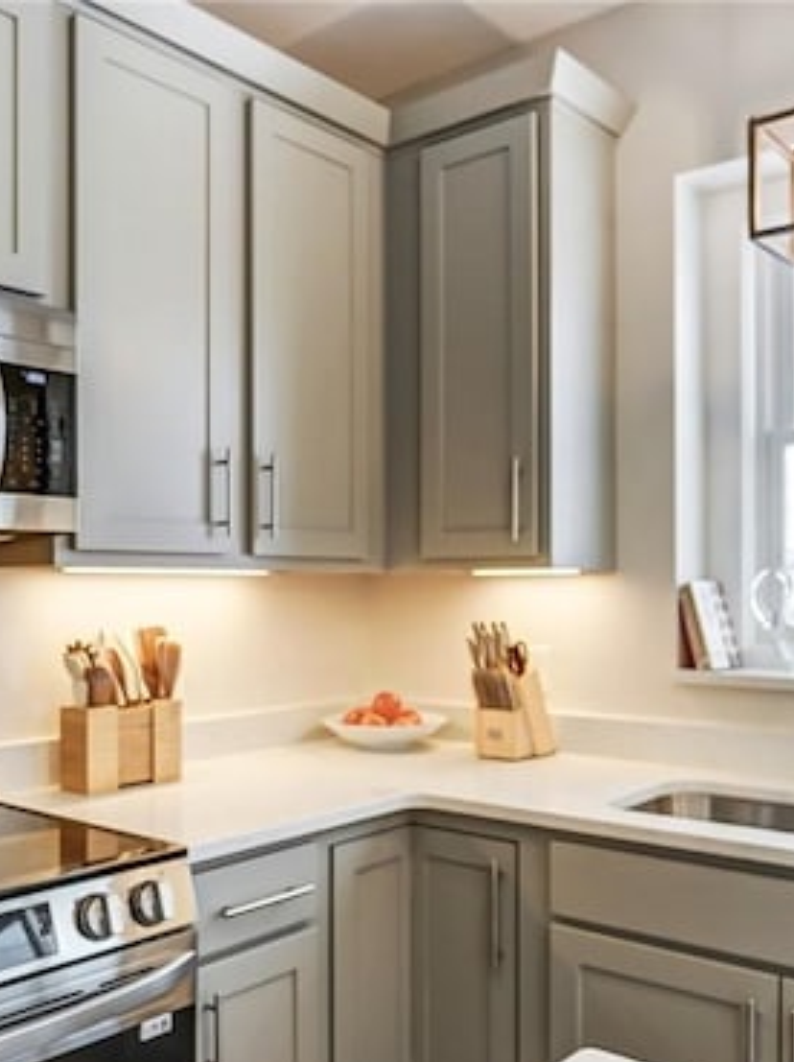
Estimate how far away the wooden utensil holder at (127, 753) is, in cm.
233.2
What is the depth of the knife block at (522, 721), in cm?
269.7
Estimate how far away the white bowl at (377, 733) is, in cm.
280.7
